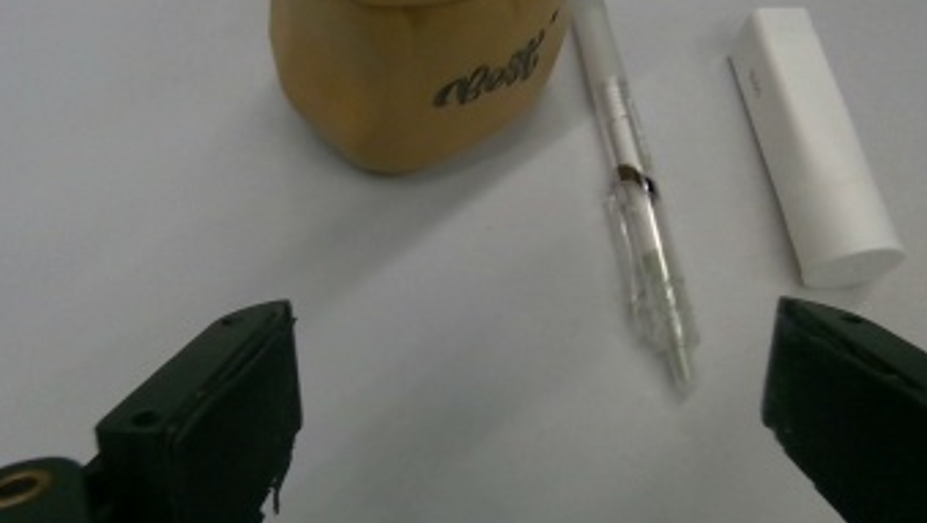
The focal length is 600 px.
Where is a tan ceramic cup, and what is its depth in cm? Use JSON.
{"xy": [417, 47], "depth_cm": 13.3}
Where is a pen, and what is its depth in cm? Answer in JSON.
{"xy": [660, 308], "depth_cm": 16.7}
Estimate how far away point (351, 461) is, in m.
0.147
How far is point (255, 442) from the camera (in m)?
0.081
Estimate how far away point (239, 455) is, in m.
0.076
